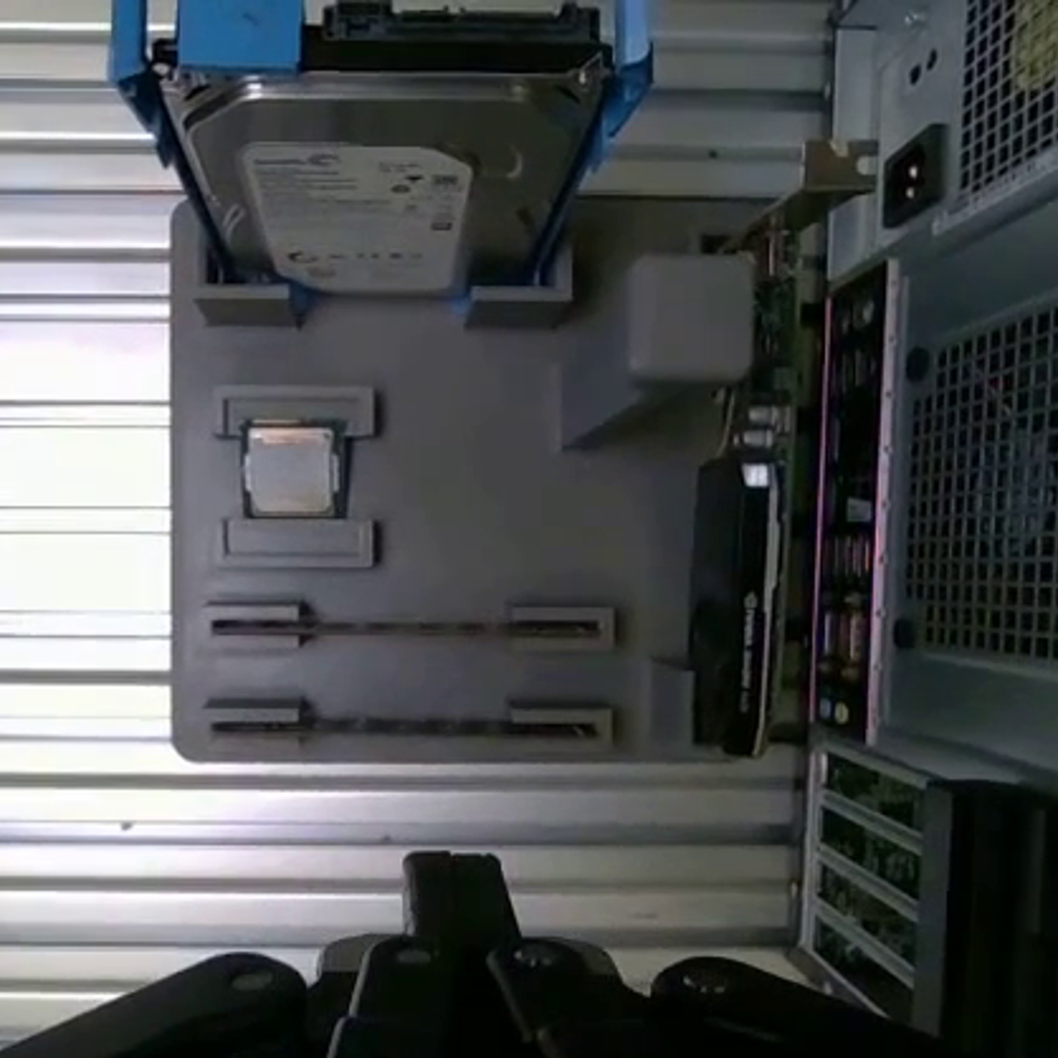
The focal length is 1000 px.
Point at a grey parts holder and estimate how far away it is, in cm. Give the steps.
Location: (484, 608)
Edge pixels: (459, 307), (459, 760)
Apparent size = 760 − 307 = 453 px
True size ≈ 16.6 cm
Depth = focal length × true size ÷ apparent size = 1000 × 16.6 ÷ 453 = 36.6 cm
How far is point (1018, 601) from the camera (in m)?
0.254
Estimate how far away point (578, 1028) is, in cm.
9.7
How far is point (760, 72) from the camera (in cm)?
36.8
